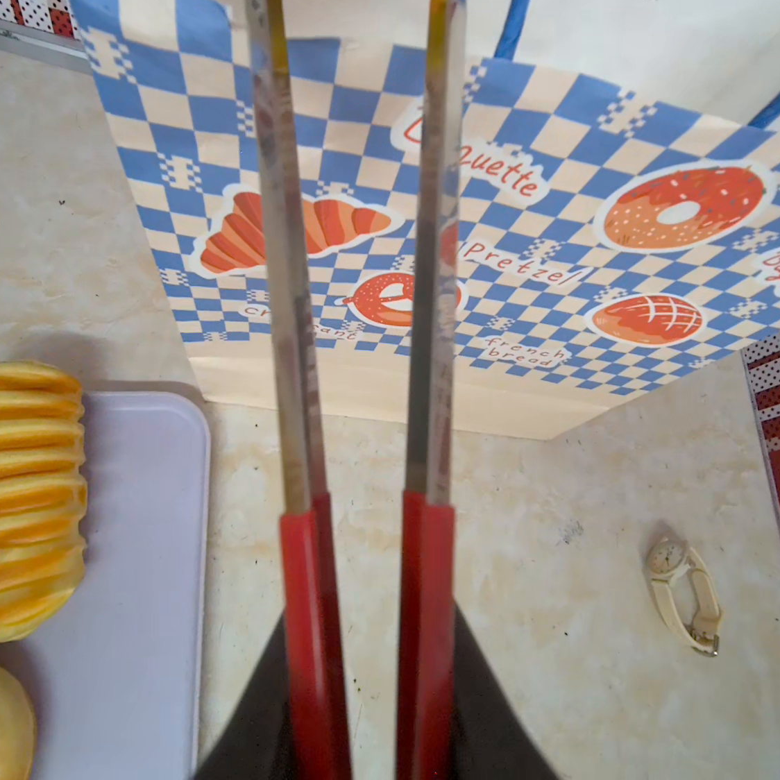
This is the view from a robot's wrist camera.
left or right from the gripper to the striped croissant at (19,492): left
EE vertical move in image to aim at the lilac tray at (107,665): down
the lilac tray left/right from fingers (cm): left: 14.9
the striped croissant at (19,492) depth estimate (cm): 25.4
the cream watch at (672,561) left-right relation to gripper: right
